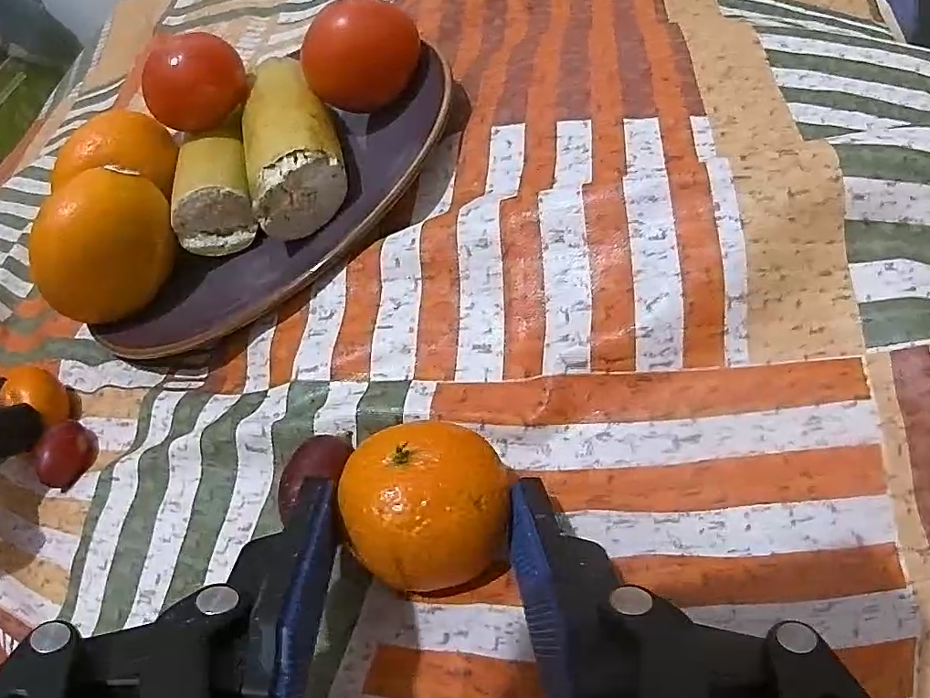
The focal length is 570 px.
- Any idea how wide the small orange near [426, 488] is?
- Around 3.4 centimeters, I'd say.
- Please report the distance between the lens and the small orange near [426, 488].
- Estimated at 10.7 centimeters.
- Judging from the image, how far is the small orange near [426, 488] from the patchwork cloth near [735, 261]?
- About 9.6 centimeters apart.
